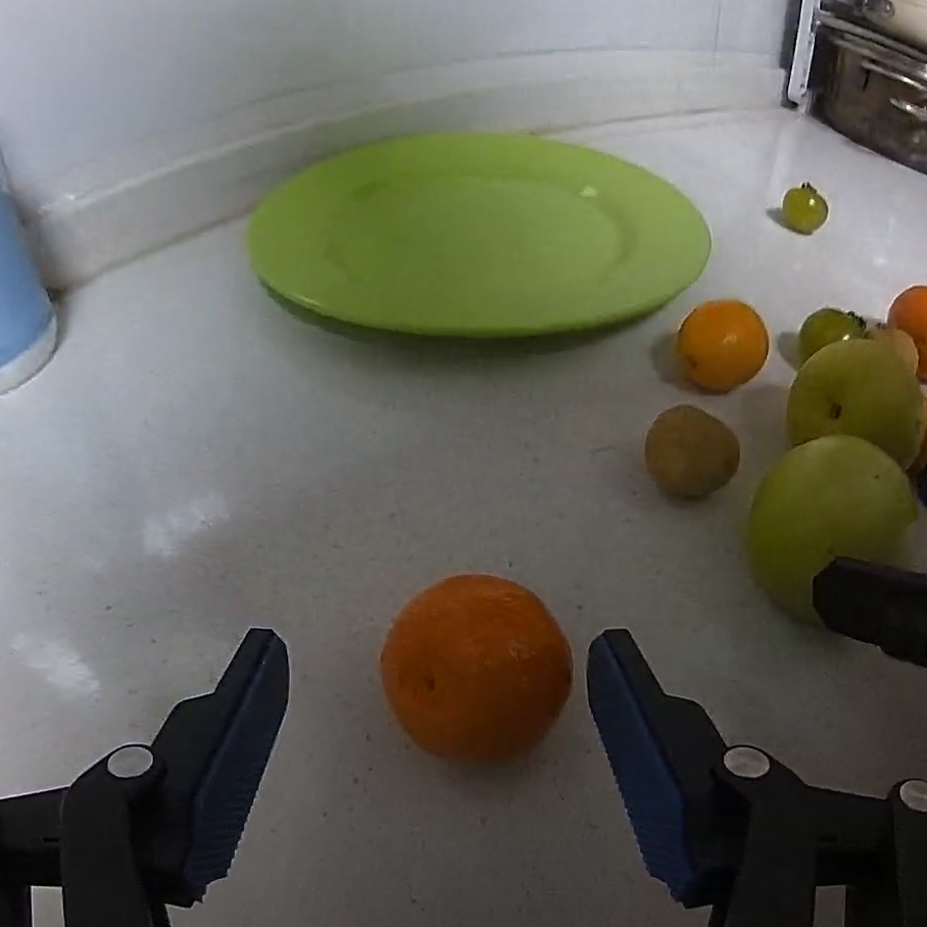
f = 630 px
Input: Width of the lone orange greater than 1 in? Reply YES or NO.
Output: YES
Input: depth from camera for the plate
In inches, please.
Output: 8.7
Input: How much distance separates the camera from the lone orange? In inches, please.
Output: 4.4
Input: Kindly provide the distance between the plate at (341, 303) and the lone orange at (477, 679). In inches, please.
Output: 6.1
